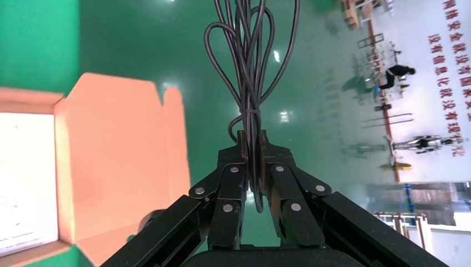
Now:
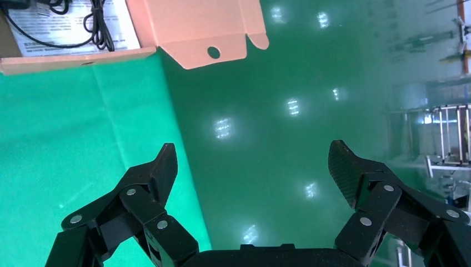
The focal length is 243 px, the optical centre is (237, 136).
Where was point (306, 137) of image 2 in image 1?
out of view
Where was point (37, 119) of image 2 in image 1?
out of view
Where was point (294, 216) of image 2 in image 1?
out of view
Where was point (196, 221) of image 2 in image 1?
out of view
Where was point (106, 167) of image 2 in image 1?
out of view
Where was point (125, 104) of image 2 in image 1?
out of view
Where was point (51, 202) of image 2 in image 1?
out of view
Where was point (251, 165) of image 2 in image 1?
out of view
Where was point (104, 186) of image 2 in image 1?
out of view
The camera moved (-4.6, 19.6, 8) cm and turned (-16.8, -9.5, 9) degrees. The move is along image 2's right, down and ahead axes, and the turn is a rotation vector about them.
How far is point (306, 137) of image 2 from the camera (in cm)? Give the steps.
Match in image 1: out of view, so can't triangulate
Depth by eye: about 65.2 cm
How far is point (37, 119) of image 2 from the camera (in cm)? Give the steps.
Match in image 1: out of view, so can't triangulate
Depth by eye: about 31.0 cm
